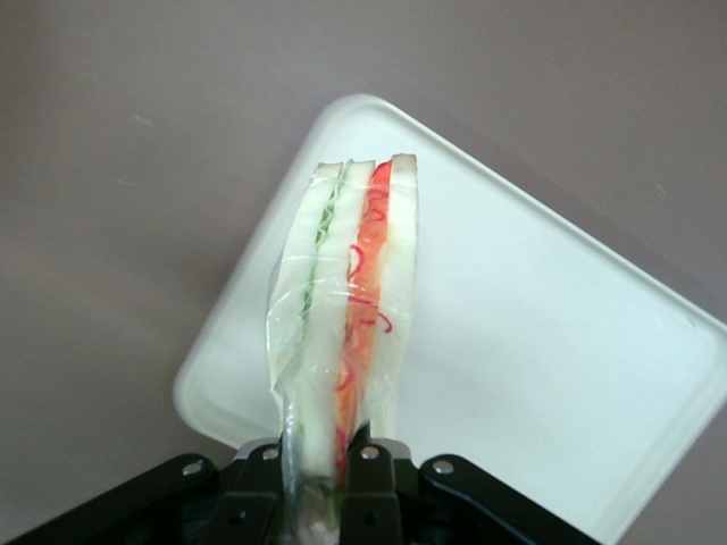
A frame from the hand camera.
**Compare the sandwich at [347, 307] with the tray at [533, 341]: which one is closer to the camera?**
The sandwich, I think.

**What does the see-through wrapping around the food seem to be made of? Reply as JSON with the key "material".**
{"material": "plastic"}

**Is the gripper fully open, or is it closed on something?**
The gripper is closed on a wrapped sandwich.

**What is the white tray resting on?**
a grayish-brown surface

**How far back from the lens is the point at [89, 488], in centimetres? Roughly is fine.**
33 cm or so.

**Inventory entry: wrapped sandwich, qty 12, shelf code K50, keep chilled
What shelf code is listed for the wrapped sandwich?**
K50

